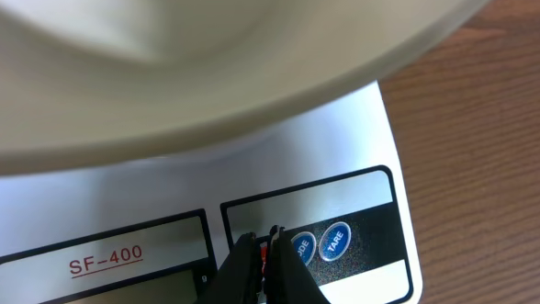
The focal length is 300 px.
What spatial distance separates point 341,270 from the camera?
114 mm

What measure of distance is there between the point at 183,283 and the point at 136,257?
18mm

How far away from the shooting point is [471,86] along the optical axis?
0.157 meters

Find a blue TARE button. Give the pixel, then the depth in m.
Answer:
[334,242], 0.114 m

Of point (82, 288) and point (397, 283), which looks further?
point (397, 283)

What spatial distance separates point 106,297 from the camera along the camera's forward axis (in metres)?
0.097

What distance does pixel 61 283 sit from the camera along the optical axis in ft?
0.310

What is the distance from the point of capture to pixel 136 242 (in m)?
0.100

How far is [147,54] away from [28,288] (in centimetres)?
8.5

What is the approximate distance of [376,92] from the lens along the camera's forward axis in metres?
0.121

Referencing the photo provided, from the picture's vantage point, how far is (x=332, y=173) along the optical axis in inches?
4.52

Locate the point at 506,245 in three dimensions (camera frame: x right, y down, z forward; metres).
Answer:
(0.117, 0.046, 0.148)

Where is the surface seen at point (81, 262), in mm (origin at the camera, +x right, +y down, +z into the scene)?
(-61, 36, 96)

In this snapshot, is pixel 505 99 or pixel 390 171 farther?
pixel 505 99

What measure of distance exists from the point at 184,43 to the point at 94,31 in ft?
0.099

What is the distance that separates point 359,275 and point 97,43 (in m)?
0.128

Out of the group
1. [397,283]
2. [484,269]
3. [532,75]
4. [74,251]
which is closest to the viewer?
[74,251]

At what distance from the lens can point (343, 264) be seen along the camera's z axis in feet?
0.376
